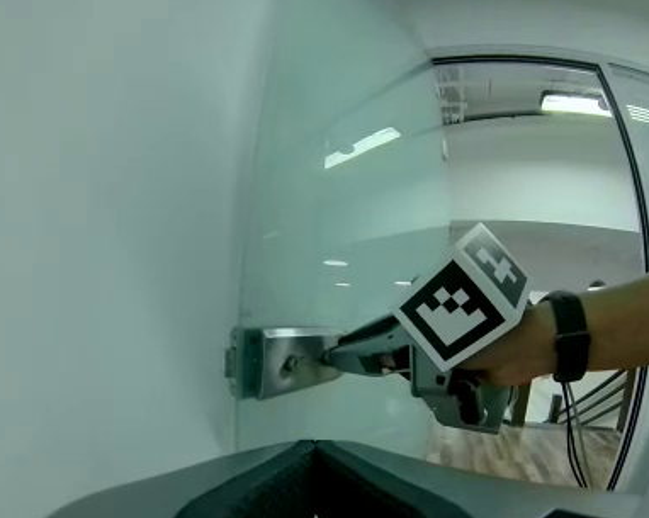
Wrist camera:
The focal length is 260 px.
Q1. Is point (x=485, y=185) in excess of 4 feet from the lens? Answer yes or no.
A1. yes

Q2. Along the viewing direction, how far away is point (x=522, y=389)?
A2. 6.7 feet or so.

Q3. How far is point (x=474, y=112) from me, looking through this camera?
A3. 9.1 feet, roughly.

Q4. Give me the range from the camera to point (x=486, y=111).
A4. Roughly 8.9 feet from the viewpoint.

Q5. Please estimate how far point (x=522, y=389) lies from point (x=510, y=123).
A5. Close to 9.9 feet.

